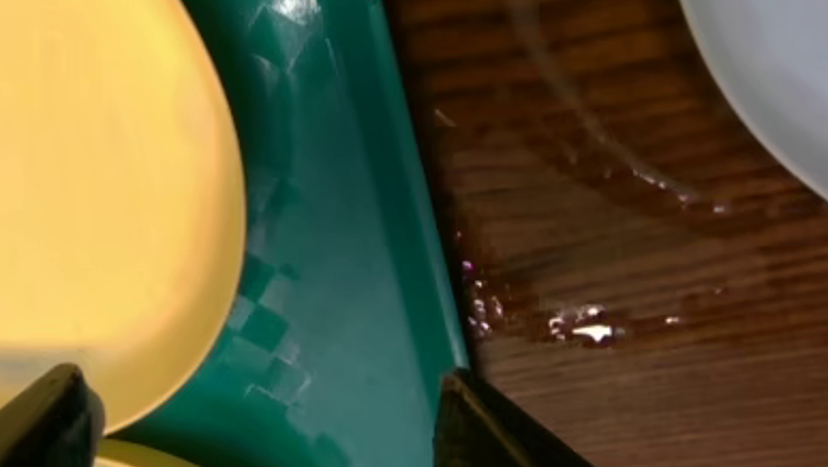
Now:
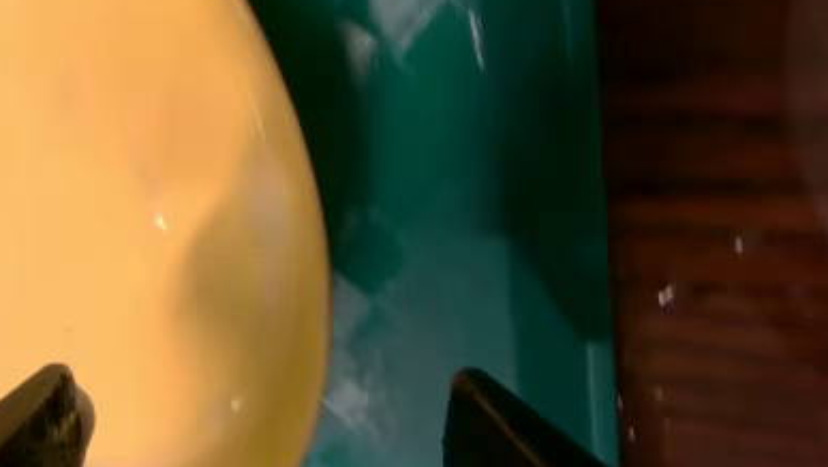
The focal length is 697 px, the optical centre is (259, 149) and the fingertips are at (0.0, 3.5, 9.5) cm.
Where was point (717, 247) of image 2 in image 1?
[485, 100]
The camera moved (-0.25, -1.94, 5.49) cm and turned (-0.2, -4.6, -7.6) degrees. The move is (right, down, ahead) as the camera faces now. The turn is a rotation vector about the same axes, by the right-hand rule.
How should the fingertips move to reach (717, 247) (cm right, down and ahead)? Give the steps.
Match in image 1: (485, 100)
Lens distortion: small
Corrected for the turn = (485, 100) rotated by (0.2, 4.6, 7.6) degrees = (553, 131)
Shift in x = 553 - 717 = -164 px
Pixels from centre = 553 - 259 = 294 px
Depth = (focal length × move right - pixels from centre × move ahead) / shift = (697 × (-0.25) - 294 × 5.49) / (-164) = (-174.25 - 1614.06) / (-164) = -1788.31 / (-164) = 10.9 cm
Right of the camera = (x - centre x) × depth / focal length = (717 - 259) × 10.9 / 697 = 7.2 cm
Down from the camera = (y - centre y) × depth / focal length = (247 - 149) × 10.9 / 697 = 1.5 cm
Offset = (right, down, depth) - fingertips = (7.2, 1.5, 10.9) - (0.0, 3.5, 9.5) = (7.2, -2.0, 1.4) cm
Between the fingers? no
